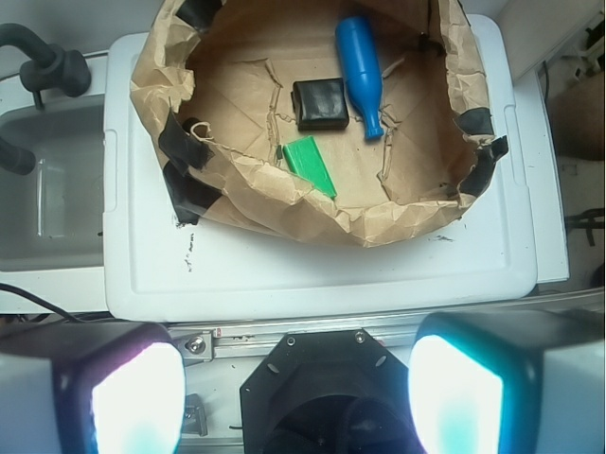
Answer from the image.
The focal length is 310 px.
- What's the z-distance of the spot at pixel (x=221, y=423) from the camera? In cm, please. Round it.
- 28 cm.
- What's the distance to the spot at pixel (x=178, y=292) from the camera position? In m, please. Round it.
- 0.28 m.
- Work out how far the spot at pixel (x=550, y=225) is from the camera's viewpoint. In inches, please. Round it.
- 11 in.
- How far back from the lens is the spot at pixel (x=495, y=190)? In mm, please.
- 288 mm.
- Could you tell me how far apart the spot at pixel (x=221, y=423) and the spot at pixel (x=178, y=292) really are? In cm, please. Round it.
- 13 cm.
